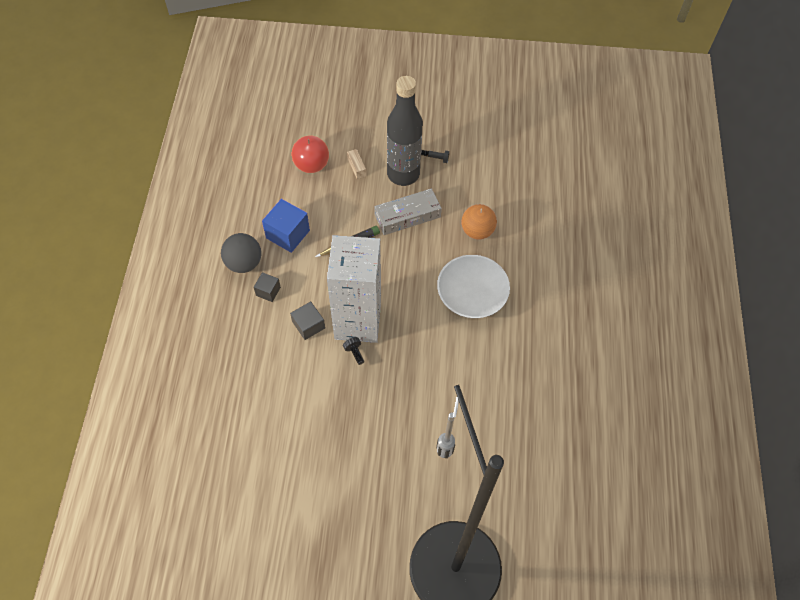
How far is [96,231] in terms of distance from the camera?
2354 mm

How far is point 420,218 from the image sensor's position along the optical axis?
4.726ft

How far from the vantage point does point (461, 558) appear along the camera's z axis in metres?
1.081

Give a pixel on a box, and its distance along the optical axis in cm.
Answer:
[407, 211], 143.3 cm

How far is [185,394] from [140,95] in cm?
158.9

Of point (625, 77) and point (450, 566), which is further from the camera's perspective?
point (625, 77)

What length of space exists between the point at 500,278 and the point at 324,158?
0.379 meters

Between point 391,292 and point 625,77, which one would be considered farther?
point 625,77

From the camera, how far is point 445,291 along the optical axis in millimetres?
1380

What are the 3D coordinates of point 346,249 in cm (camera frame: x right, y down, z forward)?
(-7.7, -7.3, 119.5)

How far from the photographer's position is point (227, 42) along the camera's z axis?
1.655m

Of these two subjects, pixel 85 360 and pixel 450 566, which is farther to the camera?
pixel 85 360

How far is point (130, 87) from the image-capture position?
8.562 ft

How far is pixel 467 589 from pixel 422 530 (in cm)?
10.5

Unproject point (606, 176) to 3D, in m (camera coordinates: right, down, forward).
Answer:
(0.376, -0.225, 1.512)

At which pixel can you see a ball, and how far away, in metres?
[241, 253], 1.351 metres

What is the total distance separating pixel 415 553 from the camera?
3.856 ft

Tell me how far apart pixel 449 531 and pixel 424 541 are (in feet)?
0.127

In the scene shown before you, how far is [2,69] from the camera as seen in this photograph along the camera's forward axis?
8.652 feet
